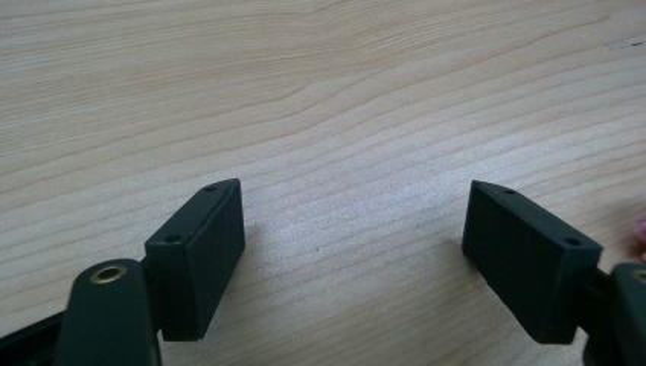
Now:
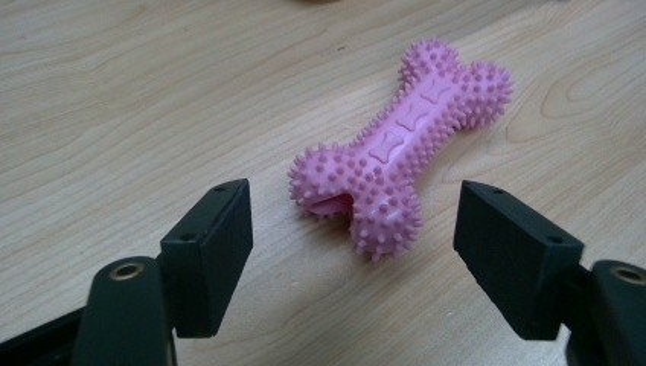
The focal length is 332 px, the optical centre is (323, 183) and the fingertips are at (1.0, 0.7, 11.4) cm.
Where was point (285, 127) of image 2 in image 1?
[578, 136]
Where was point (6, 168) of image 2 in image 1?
[216, 111]
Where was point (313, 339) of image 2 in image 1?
out of view
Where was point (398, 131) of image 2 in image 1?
out of view
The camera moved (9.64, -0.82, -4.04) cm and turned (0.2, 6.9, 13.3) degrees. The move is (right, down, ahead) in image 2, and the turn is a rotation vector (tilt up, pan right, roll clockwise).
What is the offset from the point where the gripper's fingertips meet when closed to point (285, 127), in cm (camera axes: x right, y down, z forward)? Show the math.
Same point in image 1: (578, 136)
Lens distortion: small
Corrected for the turn = (578, 136) rotated by (-0.2, -6.9, -13.3) degrees = (504, 92)
Disparity in x = 504 - 285 = 219 px
Pixels from centre = 504 - 323 = 181 px
Depth = (focal length · move right - pixels from centre · move ahead) / disparity = (332 · 9.64 - 181 · (-4.04)) / 219 = (3200.48 - (-731.24)) / 219 = 3931.72 / 219 = 18.0 cm
Right of the camera = (x - centre x) · depth / focal length = (285 - 323) · 18.0 / 332 = -2.1 cm
Down from the camera = (y - centre y) · depth / focal length = (127 - 183) · 18.0 / 332 = -3.0 cm
Offset = (right, down, depth) - fingertips = (-2.1, -3.0, 18.0) - (1.0, 0.7, 11.4) = (-3.1, -3.7, 6.6) cm
Is that point where the fingertips would close? no
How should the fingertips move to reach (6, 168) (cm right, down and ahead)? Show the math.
Same point in image 1: (216, 111)
Lens distortion: small
Corrected for the turn = (216, 111) rotated by (-0.2, -6.9, -13.3) degrees = (156, 141)
Disparity in x = 156 - 6 = 150 px
Pixels from centre = 156 - 323 = -167 px
Depth = (focal length · move right - pixels from centre · move ahead) / disparity = (332 · 9.64 - (-167) · (-4.04)) / 150 = (3200.48 - 674.68) / 150 = 2525.8 / 150 = 16.8 cm
Right of the camera ≈ -16.2 cm
Down from the camera ≈ -0.8 cm
Offset = (right, down, depth) - fingertips = (-16.2, -0.8, 16.8) - (1.0, 0.7, 11.4) = (-17.2, -1.5, 5.4) cm
Is that point where the fingertips would close? no
